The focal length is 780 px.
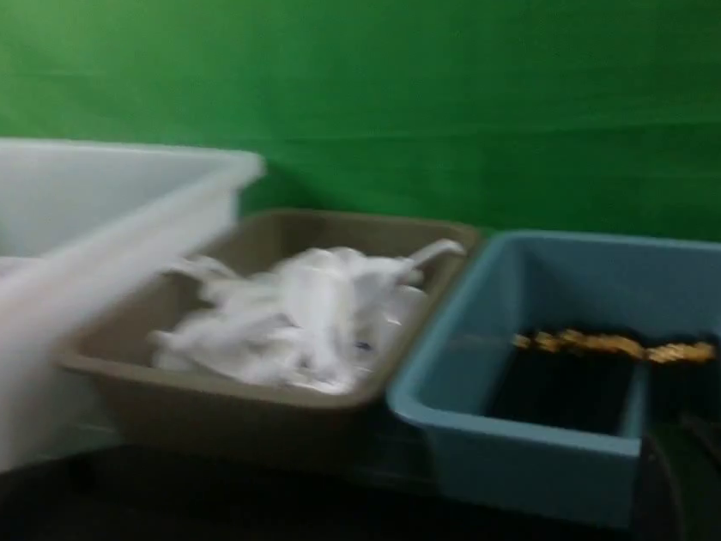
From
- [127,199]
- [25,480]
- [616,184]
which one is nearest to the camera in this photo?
[25,480]

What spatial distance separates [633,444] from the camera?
1.367 feet

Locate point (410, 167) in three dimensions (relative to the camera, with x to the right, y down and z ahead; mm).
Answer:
(48, -97, 735)

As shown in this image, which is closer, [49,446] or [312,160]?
[49,446]

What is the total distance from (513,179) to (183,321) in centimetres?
31.6

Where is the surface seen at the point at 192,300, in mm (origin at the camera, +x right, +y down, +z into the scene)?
(-128, 23, 604)

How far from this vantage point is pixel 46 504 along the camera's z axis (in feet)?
1.617

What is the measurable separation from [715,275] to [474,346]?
0.213 metres

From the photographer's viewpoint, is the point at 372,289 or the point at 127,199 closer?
the point at 372,289

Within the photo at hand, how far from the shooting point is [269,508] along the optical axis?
503 millimetres

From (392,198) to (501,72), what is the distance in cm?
16.3

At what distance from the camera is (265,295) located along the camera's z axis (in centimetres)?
59.7

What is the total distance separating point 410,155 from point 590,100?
172 mm

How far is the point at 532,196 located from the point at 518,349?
0.148 meters

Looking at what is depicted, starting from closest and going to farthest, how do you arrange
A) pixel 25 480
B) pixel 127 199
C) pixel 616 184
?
pixel 25 480 → pixel 616 184 → pixel 127 199

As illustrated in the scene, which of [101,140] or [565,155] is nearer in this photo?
[565,155]

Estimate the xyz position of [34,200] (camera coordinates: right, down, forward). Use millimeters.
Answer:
(-347, -75, 862)

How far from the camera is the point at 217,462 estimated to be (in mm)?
547

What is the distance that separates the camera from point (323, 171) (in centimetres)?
77.3

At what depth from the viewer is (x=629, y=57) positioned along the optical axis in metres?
0.619

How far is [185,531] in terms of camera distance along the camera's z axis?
1.610 ft

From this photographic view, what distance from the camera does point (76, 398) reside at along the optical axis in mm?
546

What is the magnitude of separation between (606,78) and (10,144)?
1.983 feet
